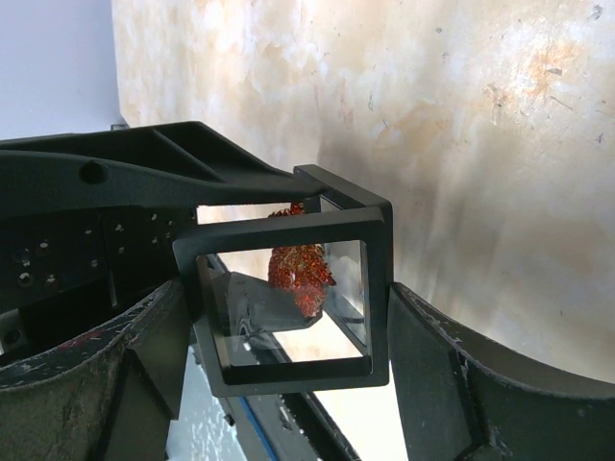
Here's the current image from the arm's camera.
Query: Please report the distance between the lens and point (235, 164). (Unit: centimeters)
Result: 17.7
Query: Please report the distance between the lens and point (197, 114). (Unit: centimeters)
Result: 34.3
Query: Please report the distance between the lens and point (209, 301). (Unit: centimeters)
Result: 14.4
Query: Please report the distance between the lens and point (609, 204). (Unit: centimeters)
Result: 10.7
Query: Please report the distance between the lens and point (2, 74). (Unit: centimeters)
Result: 56.0
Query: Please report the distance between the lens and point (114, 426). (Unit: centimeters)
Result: 7.6
